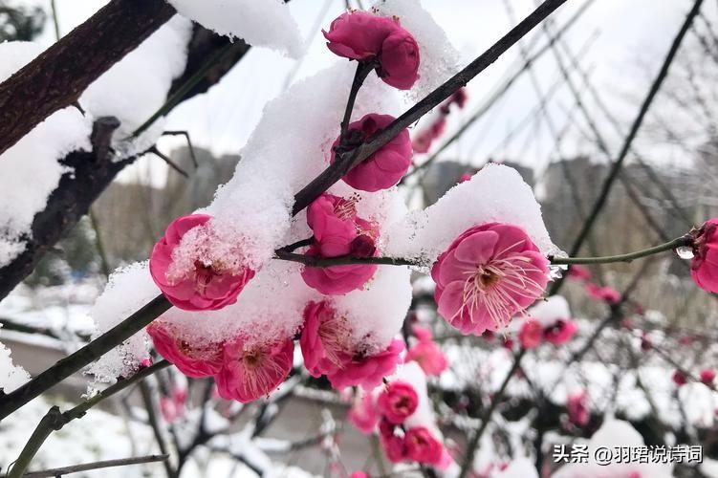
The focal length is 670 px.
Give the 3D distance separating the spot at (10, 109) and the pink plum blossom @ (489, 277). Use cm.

Around 12.4 centimeters

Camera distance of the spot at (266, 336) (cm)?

Around 16.9 centimeters

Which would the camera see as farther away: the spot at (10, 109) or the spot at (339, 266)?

The spot at (10, 109)

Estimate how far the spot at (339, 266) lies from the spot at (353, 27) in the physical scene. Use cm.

Around 5.3 centimeters

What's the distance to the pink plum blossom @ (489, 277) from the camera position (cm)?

Around 15.1 centimeters

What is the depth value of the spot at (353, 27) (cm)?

Around 14.8 centimeters

